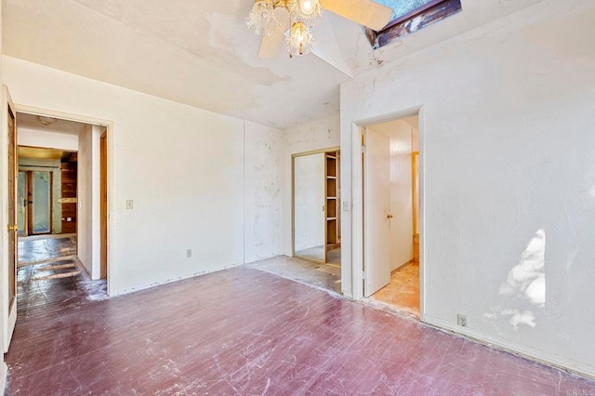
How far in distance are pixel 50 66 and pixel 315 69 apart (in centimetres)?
275

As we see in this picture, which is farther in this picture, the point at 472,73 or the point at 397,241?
the point at 397,241

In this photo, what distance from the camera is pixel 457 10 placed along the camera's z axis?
2098 millimetres

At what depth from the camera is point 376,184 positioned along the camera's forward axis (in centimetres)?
319

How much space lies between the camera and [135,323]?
2.48 meters

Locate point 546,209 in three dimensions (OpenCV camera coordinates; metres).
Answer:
(1.82, 0.09, 1.89)

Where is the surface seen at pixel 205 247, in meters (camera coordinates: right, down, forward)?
(-1.44, 0.78, 4.03)

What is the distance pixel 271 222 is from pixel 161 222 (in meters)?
2.05

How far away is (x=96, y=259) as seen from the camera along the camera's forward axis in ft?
12.4

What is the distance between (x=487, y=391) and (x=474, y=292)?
78cm

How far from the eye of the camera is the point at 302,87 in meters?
3.24

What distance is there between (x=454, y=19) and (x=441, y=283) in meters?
2.29

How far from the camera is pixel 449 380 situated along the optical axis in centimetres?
170

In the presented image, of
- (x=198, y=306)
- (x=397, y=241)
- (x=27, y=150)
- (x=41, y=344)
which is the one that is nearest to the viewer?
(x=41, y=344)

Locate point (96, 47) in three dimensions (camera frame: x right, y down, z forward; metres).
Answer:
(-1.85, -1.38, 2.36)

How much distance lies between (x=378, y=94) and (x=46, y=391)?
3560 mm

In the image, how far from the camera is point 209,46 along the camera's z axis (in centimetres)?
241

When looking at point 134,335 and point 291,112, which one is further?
point 291,112

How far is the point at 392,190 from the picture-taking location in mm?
3965

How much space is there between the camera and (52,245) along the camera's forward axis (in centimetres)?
621

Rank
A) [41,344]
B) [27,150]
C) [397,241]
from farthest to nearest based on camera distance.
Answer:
[27,150], [397,241], [41,344]

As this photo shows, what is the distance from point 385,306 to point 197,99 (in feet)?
11.6
